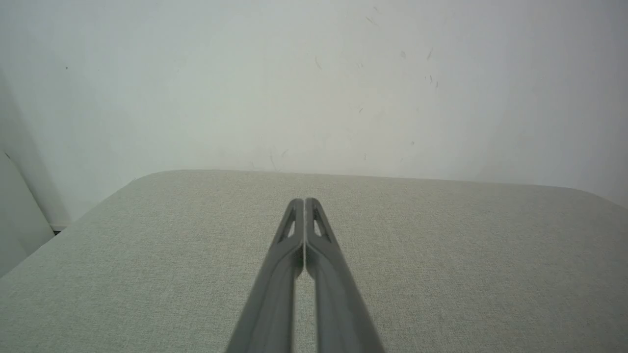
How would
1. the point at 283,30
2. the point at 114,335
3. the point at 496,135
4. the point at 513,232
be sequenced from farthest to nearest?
1. the point at 496,135
2. the point at 283,30
3. the point at 513,232
4. the point at 114,335

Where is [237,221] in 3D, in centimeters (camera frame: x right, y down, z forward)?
(-10.8, 7.4, 35.3)

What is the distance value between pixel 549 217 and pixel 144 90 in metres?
0.878

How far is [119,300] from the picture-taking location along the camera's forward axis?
24.4 cm

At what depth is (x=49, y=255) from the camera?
0.301m

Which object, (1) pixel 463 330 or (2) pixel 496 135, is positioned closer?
(1) pixel 463 330

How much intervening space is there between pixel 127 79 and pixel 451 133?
2.776 ft

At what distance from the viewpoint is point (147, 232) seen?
1.096ft

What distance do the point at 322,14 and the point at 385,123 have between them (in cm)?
29.6

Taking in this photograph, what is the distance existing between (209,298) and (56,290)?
0.180 m

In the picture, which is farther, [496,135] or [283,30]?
[496,135]

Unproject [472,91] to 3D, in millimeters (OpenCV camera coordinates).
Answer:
(396, -196, 588)

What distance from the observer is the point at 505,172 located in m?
0.693

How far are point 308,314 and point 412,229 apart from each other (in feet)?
0.635

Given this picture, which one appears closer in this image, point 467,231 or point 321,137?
point 467,231

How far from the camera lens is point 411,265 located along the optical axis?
11.08 inches

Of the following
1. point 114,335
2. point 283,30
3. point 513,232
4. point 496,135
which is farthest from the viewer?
point 496,135

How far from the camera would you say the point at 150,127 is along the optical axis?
2.148 ft

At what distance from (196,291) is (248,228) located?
10.3 centimetres

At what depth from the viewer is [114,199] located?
430mm

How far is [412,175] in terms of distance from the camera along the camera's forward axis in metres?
0.707

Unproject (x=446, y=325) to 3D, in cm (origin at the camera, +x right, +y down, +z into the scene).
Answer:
(12.8, 14.7, 22.4)

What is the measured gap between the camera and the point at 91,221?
1.205 ft
